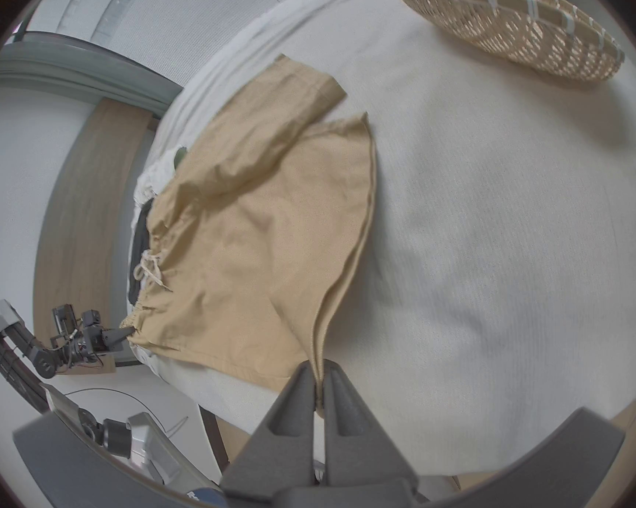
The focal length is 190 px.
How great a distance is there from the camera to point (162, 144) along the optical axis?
2.100 ft

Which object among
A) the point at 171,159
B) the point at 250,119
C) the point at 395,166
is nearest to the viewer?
the point at 395,166

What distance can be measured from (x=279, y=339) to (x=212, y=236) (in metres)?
0.17

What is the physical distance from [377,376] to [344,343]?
0.123ft

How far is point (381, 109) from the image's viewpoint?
0.15 meters

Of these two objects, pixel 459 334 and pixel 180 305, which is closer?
pixel 459 334

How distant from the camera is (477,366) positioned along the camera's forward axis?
93 millimetres

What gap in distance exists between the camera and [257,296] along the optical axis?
7.59 inches

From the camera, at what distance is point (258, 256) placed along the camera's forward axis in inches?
7.96

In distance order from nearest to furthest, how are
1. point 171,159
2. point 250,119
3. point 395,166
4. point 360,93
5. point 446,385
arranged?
1. point 446,385
2. point 395,166
3. point 360,93
4. point 250,119
5. point 171,159

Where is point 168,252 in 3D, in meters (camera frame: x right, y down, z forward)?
(-0.262, -0.005, 0.281)

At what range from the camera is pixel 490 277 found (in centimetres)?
9.8

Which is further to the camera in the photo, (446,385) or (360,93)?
(360,93)

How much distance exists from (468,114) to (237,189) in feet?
0.83

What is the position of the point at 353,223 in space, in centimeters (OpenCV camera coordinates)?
(2.6, -2.3, 14.0)

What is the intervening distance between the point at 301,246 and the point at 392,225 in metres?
0.07

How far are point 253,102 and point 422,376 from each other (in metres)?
0.40

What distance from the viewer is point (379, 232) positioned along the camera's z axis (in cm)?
14.2

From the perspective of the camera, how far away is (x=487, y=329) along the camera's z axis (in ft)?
0.31

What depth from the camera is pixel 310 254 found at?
14.9 centimetres

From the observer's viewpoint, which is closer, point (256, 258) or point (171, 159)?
point (256, 258)

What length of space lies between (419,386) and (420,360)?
2.1 centimetres

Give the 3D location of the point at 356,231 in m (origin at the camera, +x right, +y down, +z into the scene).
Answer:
(0.027, -0.016, 0.134)
